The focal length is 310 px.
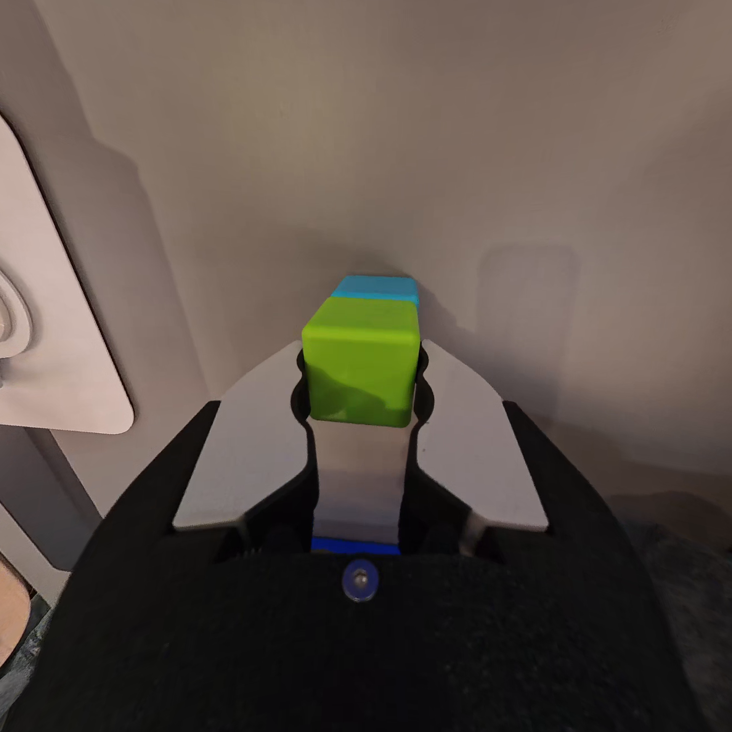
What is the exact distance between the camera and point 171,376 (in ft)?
0.748

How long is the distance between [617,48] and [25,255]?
1.064 feet

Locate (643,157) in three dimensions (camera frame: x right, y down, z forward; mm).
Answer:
(125, -94, 139)

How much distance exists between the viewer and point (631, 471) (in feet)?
0.728

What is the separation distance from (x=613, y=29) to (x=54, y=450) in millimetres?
467

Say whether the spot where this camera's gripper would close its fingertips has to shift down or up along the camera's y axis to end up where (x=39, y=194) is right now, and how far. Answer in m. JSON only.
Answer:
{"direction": "up", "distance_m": 0.086}

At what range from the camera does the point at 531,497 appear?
6.5cm

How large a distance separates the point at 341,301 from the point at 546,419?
167 millimetres

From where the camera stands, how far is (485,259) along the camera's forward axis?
0.546 feet

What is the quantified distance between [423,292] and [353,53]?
11.0cm

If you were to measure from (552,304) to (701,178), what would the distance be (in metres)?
0.077

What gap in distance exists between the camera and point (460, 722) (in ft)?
0.120

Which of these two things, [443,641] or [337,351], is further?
[337,351]

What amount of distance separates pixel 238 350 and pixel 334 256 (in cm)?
9.4

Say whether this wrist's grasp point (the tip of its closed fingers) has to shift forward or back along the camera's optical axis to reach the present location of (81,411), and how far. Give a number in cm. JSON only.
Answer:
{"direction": "forward", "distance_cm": 10.6}

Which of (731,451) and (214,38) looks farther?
(731,451)

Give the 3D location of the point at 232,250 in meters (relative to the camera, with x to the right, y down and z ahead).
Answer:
(-0.078, -0.067, 0.179)

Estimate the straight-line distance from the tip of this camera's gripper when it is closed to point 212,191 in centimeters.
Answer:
11.9

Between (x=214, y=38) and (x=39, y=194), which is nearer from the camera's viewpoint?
(x=214, y=38)

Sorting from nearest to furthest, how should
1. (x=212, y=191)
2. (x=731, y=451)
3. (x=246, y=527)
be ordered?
(x=246, y=527) → (x=212, y=191) → (x=731, y=451)

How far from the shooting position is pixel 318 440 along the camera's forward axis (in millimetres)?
242

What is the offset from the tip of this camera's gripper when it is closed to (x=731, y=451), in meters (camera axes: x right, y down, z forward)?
(0.245, 0.066, 0.062)

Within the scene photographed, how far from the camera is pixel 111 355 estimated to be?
0.225 metres

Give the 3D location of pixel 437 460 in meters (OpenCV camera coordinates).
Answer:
(0.017, 0.023, 0.073)

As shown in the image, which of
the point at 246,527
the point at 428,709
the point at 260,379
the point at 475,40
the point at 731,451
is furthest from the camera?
the point at 731,451

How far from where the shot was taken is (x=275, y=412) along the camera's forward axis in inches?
3.44

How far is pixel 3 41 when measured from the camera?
0.473 ft
